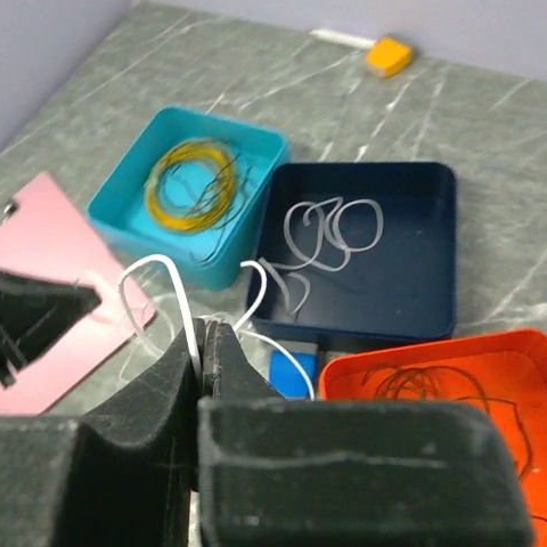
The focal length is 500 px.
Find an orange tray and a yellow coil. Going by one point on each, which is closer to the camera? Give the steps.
Orange tray: pixel (507, 364), depth ≈ 42.8 cm
Yellow coil: pixel (205, 153), depth ≈ 62.2 cm
Compare the depths: 42.8 < 62.2
Answer: orange tray
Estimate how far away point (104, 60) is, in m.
0.795
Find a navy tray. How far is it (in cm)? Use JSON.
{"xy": [380, 304], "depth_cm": 48.4}
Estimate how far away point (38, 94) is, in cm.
79.4
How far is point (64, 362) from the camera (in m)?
0.547
